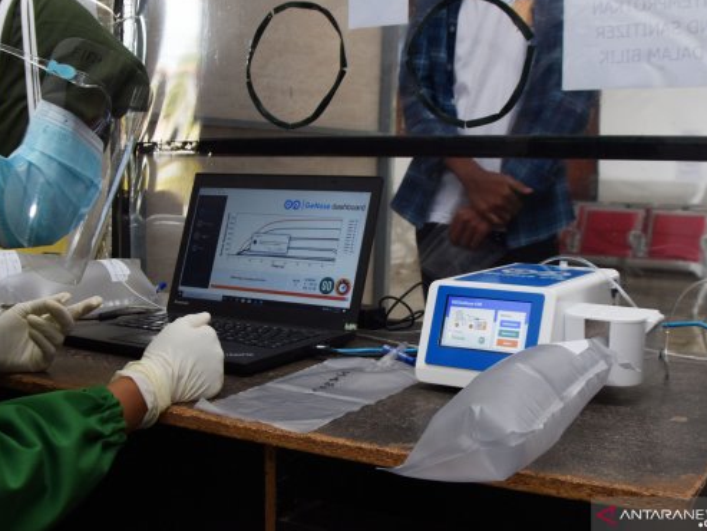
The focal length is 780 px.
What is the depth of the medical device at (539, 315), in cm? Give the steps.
Edges: (423, 318), (663, 318)
True span ≈ 27.8 cm
Span in pixels = 663 - 423 = 240 px
Depth = focal length * true span / span in pixels = 780 * 27.8 / 240 = 90.3 cm
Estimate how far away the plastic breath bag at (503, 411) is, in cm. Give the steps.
Edges: (435, 480), (596, 340)
True span ≈ 18.2 cm
Span in pixels = sqrt((596 - 435)^2 + (480 - 340)^2) = 213 px
Depth = focal length * true span / span in pixels = 780 * 18.2 / 213 = 66.6 cm
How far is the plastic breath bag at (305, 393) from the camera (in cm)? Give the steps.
Edges: (196, 408), (414, 376)
True span ≈ 25.6 cm
Span in pixels = sqrt((414 - 196)^2 + (408 - 376)^2) = 220 px
Depth = focal length * true span / span in pixels = 780 * 25.6 / 220 = 90.8 cm
